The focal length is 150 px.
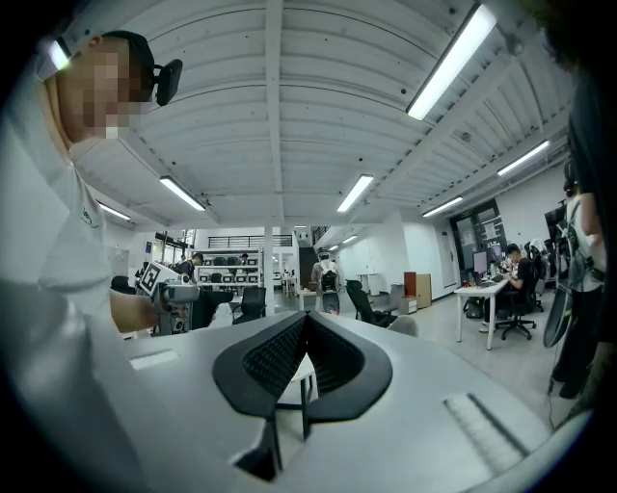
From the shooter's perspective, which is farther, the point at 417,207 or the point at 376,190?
the point at 417,207

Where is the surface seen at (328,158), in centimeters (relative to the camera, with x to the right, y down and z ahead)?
(27.4, -126.5, 207.5)

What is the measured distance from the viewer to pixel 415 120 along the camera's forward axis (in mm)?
1278

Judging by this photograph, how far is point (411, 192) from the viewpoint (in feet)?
10.03

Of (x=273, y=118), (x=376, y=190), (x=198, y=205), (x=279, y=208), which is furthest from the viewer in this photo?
(x=279, y=208)

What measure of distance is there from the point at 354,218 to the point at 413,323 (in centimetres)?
349.0

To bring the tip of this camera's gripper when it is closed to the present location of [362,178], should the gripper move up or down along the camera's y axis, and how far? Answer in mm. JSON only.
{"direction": "up", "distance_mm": 937}

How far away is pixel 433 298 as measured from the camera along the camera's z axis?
3342 millimetres

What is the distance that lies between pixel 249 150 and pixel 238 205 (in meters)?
1.85

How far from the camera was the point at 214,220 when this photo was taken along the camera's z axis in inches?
142.83

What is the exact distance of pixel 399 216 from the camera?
3856 mm

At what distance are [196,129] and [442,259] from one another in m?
6.50

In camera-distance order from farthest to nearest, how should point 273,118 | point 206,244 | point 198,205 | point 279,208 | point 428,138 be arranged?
point 206,244 > point 279,208 > point 198,205 > point 428,138 > point 273,118

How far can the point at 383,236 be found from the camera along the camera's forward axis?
4.59 metres

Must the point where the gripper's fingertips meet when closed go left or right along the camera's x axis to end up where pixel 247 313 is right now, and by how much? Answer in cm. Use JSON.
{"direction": "left", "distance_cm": 118.5}

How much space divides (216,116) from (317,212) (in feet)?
10.69

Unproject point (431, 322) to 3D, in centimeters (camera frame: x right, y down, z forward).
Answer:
(242.3, 165.2, 218.8)

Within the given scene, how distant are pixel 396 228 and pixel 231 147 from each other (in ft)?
14.49

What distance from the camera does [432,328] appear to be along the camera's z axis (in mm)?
1927

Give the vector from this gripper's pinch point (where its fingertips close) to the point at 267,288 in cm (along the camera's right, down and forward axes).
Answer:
(-114.8, 125.1, 360.9)

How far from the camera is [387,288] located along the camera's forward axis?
4269mm

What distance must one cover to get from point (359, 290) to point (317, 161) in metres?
2.04

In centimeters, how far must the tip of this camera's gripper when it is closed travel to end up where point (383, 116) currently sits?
212.2

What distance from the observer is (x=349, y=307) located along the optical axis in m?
4.17

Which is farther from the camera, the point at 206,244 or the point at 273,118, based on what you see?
the point at 206,244

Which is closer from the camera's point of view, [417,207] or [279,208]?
[279,208]

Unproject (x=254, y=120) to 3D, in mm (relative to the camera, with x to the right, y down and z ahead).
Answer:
(-653, -1381, 1343)
